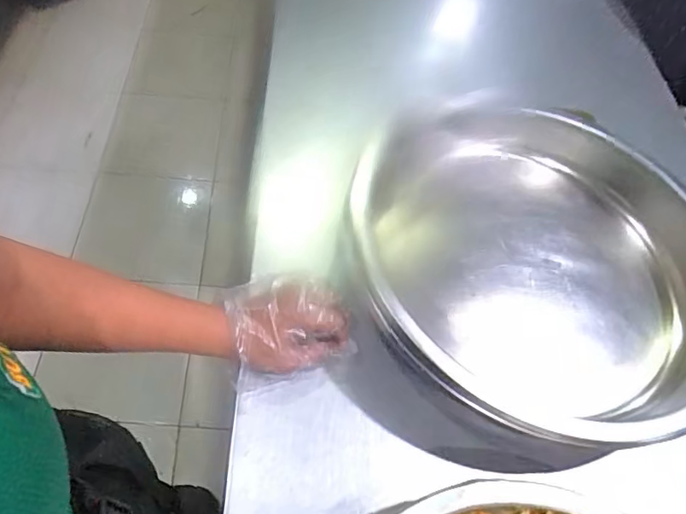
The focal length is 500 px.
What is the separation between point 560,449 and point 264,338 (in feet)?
0.930

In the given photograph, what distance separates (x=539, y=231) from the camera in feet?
2.090

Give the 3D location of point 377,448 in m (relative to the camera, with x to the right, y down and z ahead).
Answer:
(0.028, 0.176, 0.486)

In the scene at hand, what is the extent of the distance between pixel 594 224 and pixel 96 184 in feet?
6.050

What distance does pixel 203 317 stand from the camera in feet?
1.478

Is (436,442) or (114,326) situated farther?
(436,442)

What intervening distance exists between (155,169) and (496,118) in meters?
1.524

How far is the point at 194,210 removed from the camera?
1.919 meters

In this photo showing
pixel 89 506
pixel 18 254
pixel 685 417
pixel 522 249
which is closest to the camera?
pixel 89 506

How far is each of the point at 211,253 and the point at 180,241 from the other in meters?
0.193

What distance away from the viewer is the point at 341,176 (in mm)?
974

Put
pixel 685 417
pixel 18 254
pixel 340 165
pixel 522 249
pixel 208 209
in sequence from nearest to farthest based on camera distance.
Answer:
pixel 18 254, pixel 685 417, pixel 522 249, pixel 340 165, pixel 208 209

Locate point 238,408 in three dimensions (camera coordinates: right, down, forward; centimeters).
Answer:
(-10.1, 14.2, 47.1)

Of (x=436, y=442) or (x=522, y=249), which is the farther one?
(x=522, y=249)

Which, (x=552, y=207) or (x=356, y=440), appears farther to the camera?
(x=552, y=207)

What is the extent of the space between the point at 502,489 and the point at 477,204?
329mm

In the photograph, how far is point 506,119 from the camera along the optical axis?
2.141ft

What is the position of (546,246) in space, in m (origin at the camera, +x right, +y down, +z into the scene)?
(0.230, -0.014, 0.628)

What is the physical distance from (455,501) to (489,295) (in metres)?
0.215

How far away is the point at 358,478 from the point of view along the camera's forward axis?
0.470 m

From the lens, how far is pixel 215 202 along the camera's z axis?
1.871m

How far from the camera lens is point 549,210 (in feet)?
2.143

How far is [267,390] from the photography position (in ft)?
1.605
